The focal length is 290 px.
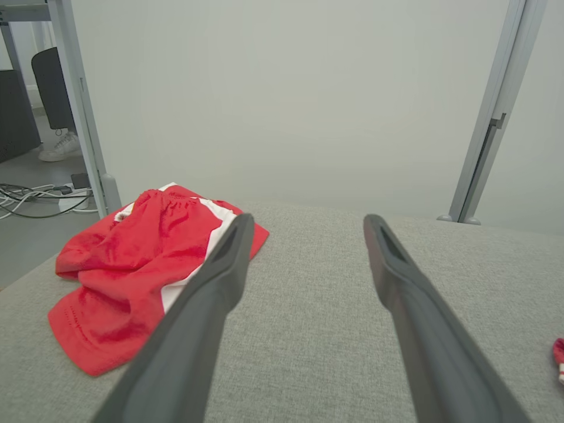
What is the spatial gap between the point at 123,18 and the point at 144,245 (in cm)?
65.4

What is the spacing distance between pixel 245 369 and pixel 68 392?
12.0 cm

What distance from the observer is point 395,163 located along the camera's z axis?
0.667 m

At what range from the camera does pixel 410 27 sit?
53.7 cm

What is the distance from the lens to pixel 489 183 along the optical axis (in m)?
0.631

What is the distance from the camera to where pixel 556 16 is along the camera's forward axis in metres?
0.457

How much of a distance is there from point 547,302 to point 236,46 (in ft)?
2.330

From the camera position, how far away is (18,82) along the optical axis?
1.645 metres

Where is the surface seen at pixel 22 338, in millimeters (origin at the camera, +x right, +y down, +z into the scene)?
(-212, 103, 250)

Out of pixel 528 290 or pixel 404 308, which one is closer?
pixel 404 308

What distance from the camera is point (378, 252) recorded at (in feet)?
0.279

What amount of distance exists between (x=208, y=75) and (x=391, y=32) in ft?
1.390

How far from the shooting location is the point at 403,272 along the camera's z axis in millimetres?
74

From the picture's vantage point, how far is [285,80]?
650mm

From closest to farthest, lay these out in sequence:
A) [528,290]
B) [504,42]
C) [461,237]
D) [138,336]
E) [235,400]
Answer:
[235,400] → [138,336] → [528,290] → [461,237] → [504,42]

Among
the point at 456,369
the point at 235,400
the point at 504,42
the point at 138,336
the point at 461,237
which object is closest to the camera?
the point at 456,369

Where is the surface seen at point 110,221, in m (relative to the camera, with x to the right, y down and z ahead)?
(-0.193, 0.012, 0.346)

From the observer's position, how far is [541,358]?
0.201m

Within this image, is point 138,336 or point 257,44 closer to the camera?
point 138,336

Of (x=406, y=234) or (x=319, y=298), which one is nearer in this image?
(x=319, y=298)

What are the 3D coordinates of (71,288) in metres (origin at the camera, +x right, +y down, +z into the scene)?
(-0.204, 0.075, 0.301)

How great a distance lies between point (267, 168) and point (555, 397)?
678 millimetres

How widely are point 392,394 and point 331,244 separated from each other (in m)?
0.183
